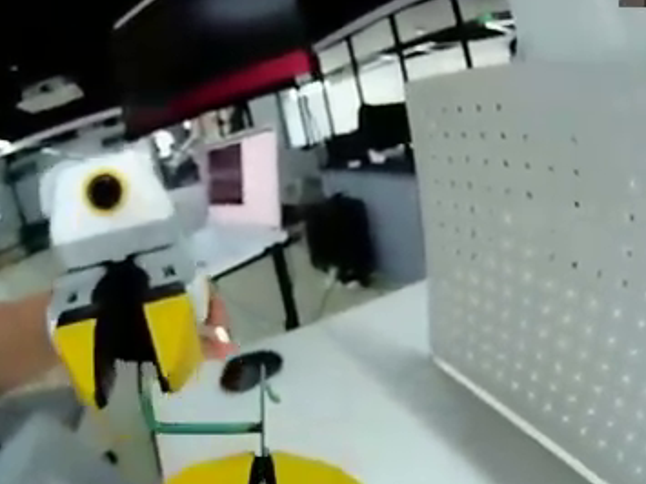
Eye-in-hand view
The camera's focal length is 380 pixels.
[request] Is pixel x=202, y=415 or pixel x=66, y=128 the nearer one?
[reply] Pixel x=202, y=415.
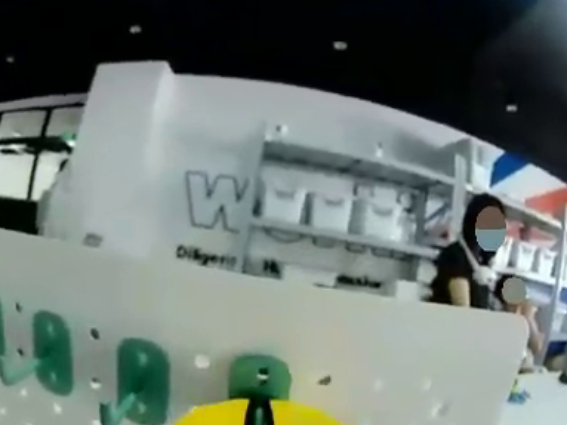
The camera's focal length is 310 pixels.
[request] Is pixel x=256, y=132 or pixel x=425, y=403 the nearer one?
[reply] Pixel x=425, y=403.
